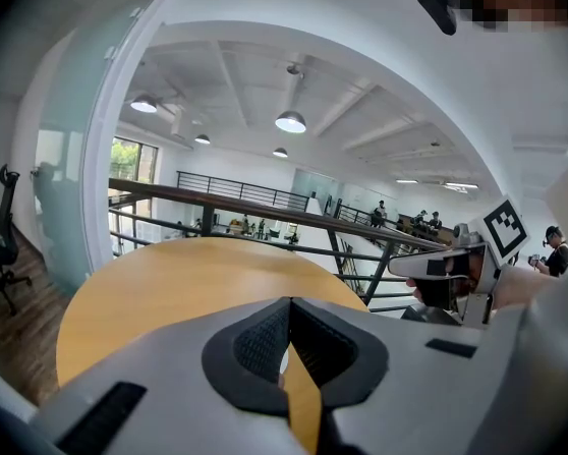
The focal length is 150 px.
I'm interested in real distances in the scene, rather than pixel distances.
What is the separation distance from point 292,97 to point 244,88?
4.296 feet

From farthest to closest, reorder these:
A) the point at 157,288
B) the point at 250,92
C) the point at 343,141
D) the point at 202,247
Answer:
the point at 343,141 → the point at 250,92 → the point at 202,247 → the point at 157,288

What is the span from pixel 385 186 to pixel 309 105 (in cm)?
515.9

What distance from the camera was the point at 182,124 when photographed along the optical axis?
9.639 feet

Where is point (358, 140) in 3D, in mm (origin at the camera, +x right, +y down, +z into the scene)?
(2697, -3121, 4737)

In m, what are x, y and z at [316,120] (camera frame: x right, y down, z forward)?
(1.073, -3.615, 4.469)

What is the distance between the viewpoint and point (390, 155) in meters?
4.65

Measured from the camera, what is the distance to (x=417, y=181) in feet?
16.09

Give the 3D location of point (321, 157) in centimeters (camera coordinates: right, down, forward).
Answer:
(152.5, -289.6, 586.0)

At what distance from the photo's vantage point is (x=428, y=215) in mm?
4778

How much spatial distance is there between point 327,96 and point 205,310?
15.318 feet

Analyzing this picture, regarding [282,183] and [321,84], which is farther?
[282,183]

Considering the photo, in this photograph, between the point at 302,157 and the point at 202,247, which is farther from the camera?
the point at 302,157

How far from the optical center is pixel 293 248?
3.244 ft

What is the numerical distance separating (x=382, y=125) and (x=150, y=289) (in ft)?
18.03

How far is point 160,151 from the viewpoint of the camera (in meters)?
4.15

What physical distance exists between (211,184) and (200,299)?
648.5 cm

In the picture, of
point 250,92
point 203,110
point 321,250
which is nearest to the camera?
point 321,250

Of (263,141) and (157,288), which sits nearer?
(157,288)

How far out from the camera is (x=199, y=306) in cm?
38.6

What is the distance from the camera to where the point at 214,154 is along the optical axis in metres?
5.60

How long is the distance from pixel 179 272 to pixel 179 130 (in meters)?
4.08

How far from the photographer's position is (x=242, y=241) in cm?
90.3
